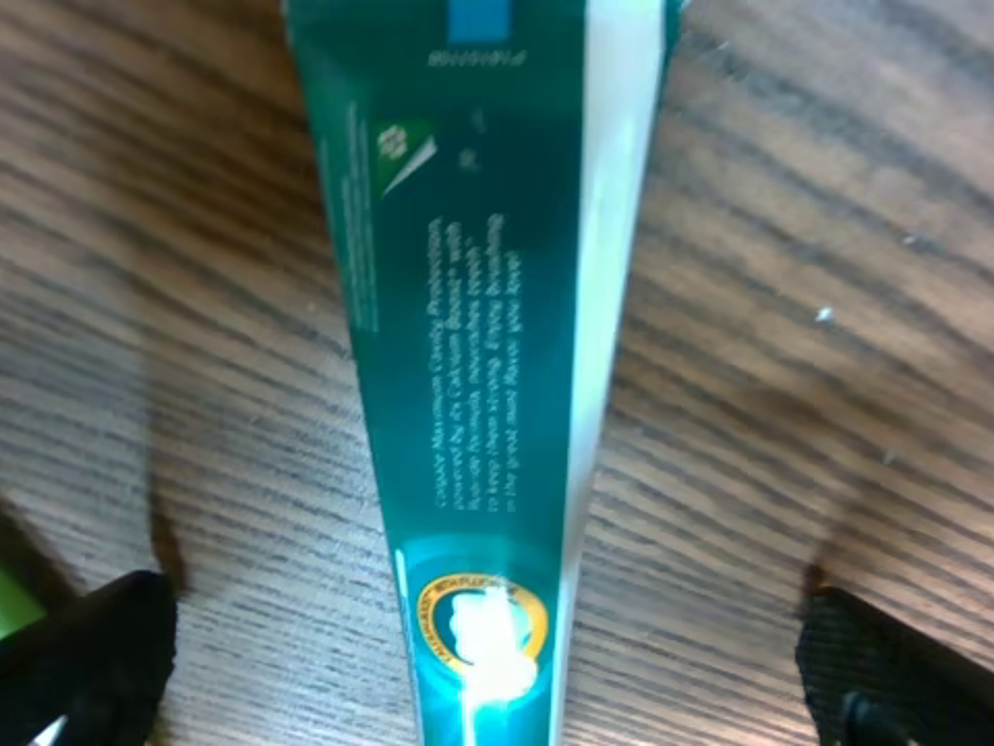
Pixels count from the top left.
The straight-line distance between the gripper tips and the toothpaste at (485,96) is 6.9 centimeters.
